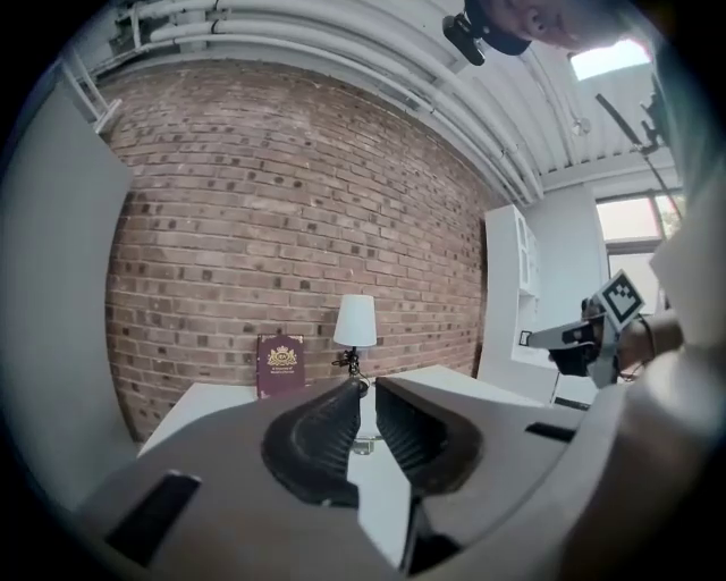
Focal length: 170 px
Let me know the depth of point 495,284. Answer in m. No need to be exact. 1.11 m
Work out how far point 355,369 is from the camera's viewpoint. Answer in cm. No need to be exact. 62 cm
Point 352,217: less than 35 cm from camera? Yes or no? no
